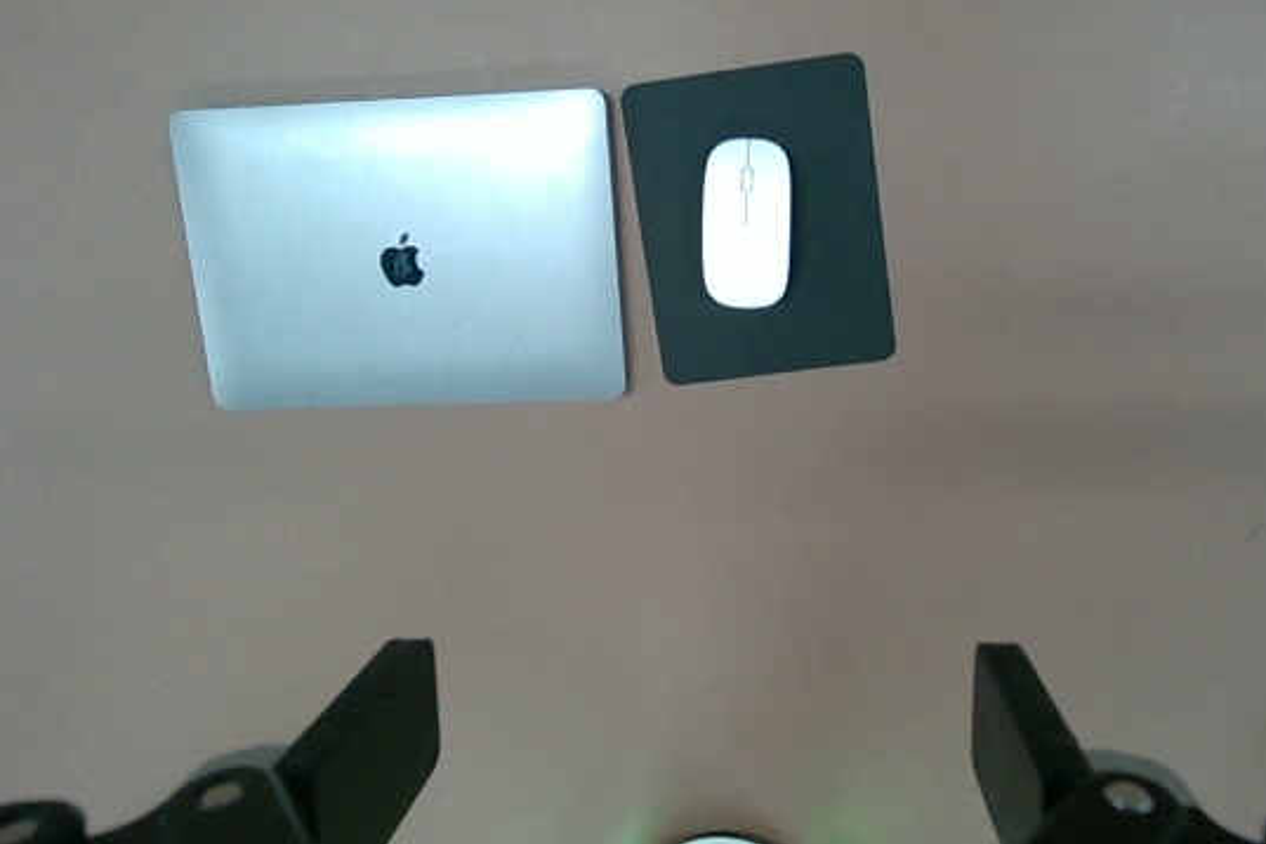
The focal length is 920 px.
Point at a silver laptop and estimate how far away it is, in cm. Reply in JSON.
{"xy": [394, 251], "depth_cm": 63.1}
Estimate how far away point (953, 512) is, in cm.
66.1
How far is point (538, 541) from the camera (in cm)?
67.7
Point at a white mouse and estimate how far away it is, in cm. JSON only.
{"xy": [746, 182], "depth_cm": 60.5}
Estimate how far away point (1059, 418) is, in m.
0.64
